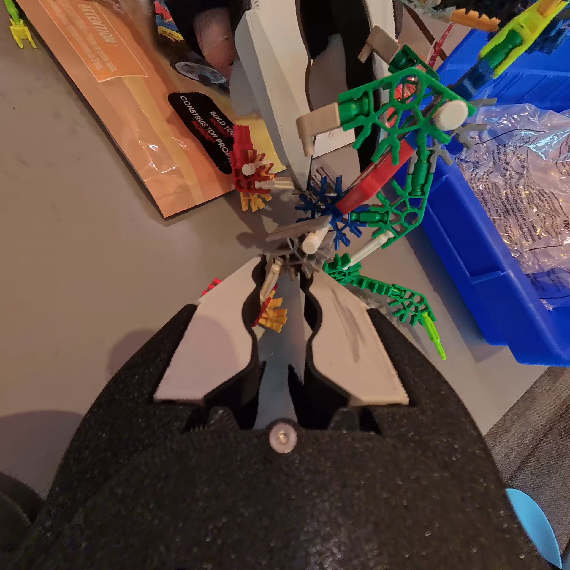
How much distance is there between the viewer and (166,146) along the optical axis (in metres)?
0.156

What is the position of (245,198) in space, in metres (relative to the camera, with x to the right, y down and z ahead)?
(-0.025, -0.054, 0.150)

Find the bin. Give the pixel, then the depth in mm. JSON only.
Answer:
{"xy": [481, 293], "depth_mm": 175}

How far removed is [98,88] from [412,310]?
0.250m

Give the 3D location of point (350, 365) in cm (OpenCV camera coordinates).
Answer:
(2.0, 2.4, 7.2)

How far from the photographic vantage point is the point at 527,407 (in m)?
1.099

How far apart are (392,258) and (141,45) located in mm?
246

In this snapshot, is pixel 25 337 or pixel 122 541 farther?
pixel 25 337

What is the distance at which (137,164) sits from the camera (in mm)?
147

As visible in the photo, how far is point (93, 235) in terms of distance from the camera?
0.458 ft

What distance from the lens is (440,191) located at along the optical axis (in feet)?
0.582

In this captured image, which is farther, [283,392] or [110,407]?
[283,392]

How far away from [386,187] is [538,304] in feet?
0.468

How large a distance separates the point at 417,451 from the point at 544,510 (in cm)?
162.5

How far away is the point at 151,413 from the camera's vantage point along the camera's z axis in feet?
0.195

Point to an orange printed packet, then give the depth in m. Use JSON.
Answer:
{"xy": [123, 101], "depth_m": 0.153}

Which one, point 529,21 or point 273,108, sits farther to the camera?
point 273,108

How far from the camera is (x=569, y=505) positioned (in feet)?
3.294

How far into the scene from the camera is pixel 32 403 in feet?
0.363
